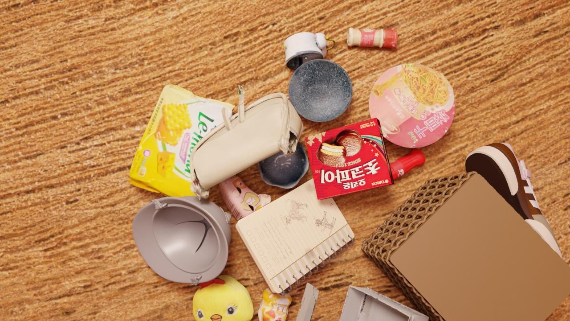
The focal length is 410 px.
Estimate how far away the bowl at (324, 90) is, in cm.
89.3
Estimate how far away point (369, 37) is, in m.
0.889
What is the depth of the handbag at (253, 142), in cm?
77.9
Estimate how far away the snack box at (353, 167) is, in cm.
83.4
